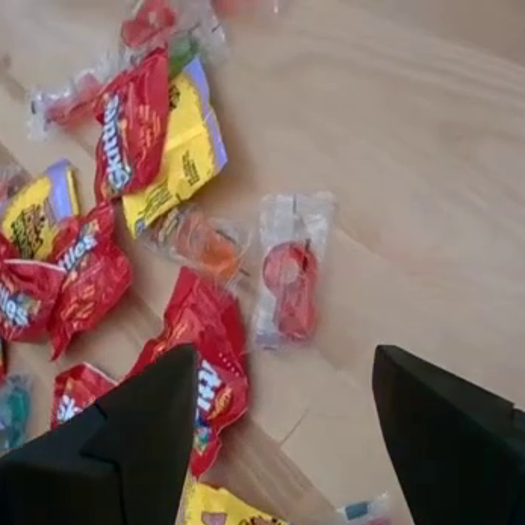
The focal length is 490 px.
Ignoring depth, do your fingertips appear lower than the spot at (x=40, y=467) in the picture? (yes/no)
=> no
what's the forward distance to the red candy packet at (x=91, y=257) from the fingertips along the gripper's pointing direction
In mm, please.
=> 176 millimeters
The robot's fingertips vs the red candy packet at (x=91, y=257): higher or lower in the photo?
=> lower
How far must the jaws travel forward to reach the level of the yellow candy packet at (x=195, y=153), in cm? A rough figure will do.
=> 17 centimeters
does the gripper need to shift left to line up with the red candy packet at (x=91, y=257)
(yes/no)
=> yes
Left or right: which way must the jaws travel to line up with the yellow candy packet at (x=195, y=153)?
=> left
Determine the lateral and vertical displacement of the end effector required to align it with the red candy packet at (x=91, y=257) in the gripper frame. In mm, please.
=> left by 98 millimeters; down by 35 millimeters
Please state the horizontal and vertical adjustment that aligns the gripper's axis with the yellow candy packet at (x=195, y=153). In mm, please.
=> left by 35 millimeters; up by 25 millimeters
